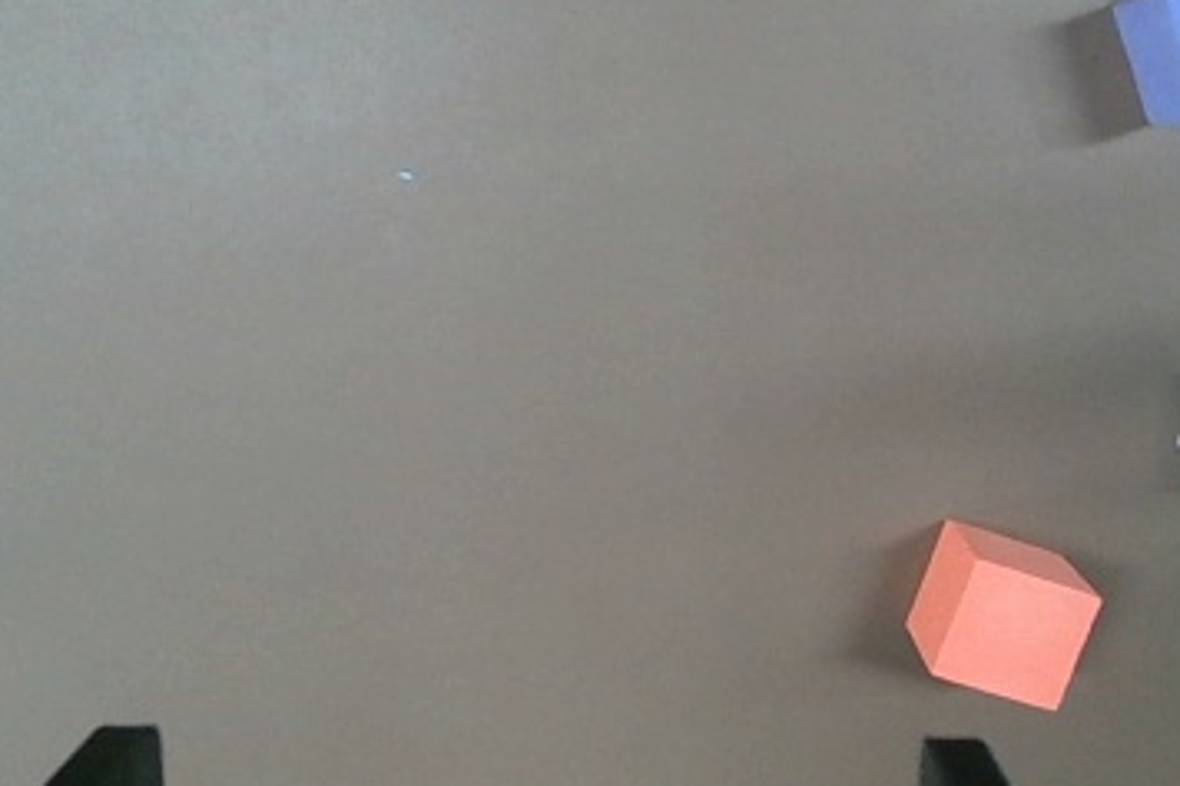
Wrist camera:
Question: If the orange block at (999, 618) were nudged toward the picture's centre line, which way would it travel, right or left? Return JSON.
Answer: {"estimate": "left"}

Question: Is the orange block at (999, 618) closer to the image's right edge than to its left edge? Return JSON.
Answer: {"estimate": "yes"}

